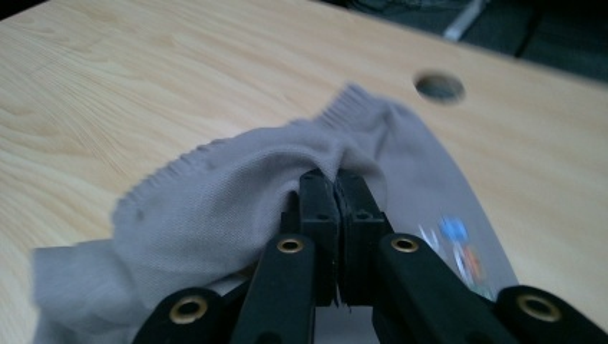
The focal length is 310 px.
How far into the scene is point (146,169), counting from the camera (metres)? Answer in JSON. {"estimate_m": 0.262}
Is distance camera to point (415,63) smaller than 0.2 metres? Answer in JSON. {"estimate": false}
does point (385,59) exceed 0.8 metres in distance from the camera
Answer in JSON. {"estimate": false}
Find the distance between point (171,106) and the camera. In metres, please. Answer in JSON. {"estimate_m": 0.305}
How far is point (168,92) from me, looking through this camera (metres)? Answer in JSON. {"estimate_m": 0.318}
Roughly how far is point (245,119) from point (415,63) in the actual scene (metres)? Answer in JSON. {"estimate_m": 0.187}
